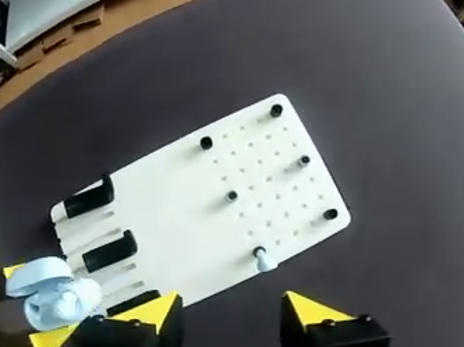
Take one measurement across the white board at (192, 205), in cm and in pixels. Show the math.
Actual size ≈ 15.7 cm
Opposite edges: (164, 148), (233, 285)
Apparent size = √((233 − 164)² + (285 − 148)²) = 153 px
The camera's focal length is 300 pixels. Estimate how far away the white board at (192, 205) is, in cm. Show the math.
Distance from the camera = focal length × actual size ÷ apparent size = 300 × 15.7 ÷ 153 = 30.8 cm
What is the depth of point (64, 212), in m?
0.290
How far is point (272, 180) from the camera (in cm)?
29.6
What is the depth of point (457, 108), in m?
0.316
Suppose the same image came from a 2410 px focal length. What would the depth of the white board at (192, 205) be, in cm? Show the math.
Distance from the camera = focal length × actual size ÷ apparent size = 2410 × 15.7 ÷ 153 = 247.3 cm
